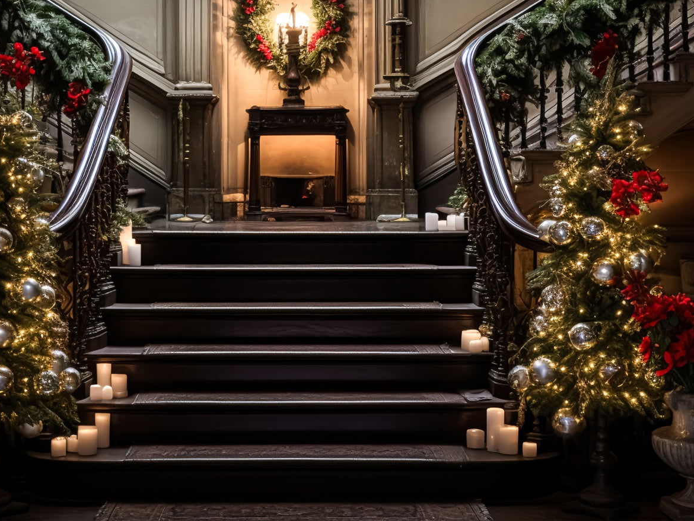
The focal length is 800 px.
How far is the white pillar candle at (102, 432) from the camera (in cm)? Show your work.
Edges: (102, 413), (102, 448)
True span ≈ 15.6 cm
Span in the image = 448 - 413 = 35 px
Depth = focal length * true span / span in the image = 800 * 15.6 / 35 = 356.6 cm
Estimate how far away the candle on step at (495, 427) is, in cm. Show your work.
Edges: (495, 407), (495, 451)
True span ≈ 19.6 cm
Span in the image = 451 - 407 = 44 px
Depth = focal length * true span / span in the image = 800 * 19.6 / 44 = 356.4 cm
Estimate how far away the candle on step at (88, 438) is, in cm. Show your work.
Edges: (86, 425), (86, 455)
True span ≈ 13.2 cm
Span in the image = 455 - 425 = 30 px
Depth = focal length * true span / span in the image = 800 * 13.2 / 30 = 352.0 cm
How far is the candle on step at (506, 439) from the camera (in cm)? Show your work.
Edges: (508, 424), (508, 454)
True span ≈ 13.0 cm
Span in the image = 454 - 424 = 30 px
Depth = focal length * true span / span in the image = 800 * 13.0 / 30 = 346.7 cm
